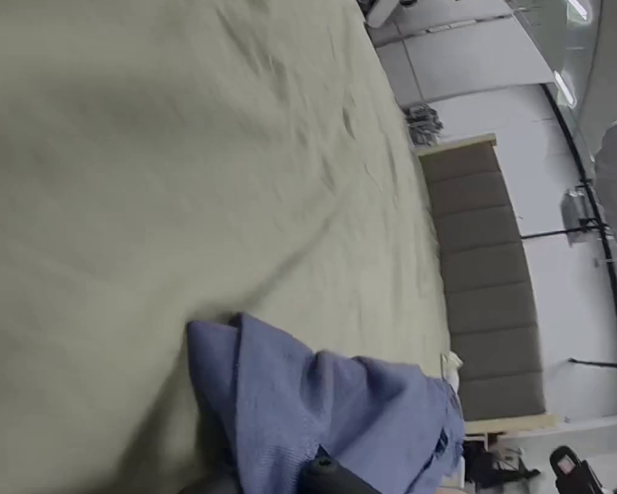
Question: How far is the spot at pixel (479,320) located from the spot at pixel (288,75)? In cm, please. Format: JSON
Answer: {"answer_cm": 121.5}

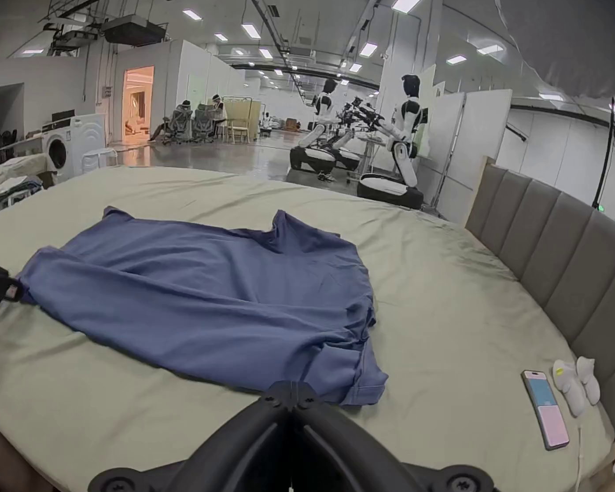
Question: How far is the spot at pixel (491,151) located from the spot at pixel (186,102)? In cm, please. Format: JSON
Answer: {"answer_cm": 619.6}

